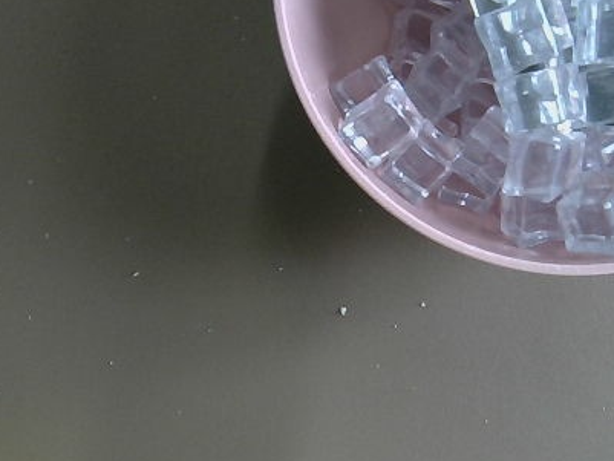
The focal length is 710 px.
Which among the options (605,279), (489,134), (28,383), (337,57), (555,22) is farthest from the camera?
(28,383)

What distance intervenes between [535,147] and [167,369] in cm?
19.6

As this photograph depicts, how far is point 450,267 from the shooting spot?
1.080 feet

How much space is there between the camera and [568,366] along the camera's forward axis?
1.054 ft

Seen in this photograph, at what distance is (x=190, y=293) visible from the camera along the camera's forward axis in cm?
33.9

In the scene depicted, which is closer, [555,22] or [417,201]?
[555,22]

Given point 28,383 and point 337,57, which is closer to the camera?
point 337,57

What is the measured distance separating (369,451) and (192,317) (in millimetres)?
105

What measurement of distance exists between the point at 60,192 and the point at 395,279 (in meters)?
0.164

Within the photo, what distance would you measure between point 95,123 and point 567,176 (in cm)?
21.8

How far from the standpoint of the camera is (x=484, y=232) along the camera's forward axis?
10.96 inches

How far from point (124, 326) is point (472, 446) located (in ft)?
0.571

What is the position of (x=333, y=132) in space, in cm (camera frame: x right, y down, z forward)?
(0.9, -3.4, 24.7)

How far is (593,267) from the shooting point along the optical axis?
0.230m

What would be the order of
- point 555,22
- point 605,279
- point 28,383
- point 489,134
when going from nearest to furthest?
1. point 555,22
2. point 489,134
3. point 605,279
4. point 28,383

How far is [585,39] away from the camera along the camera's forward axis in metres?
0.243

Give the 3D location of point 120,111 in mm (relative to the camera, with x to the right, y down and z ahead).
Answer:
(-88, -56, 347)

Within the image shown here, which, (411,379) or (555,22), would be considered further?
(411,379)

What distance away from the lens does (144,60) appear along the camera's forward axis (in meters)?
0.348

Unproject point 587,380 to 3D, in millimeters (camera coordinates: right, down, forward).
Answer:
(131, 70, 320)

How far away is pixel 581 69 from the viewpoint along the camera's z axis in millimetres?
247

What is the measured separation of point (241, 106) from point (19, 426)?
0.185 meters

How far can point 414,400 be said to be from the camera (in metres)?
0.327
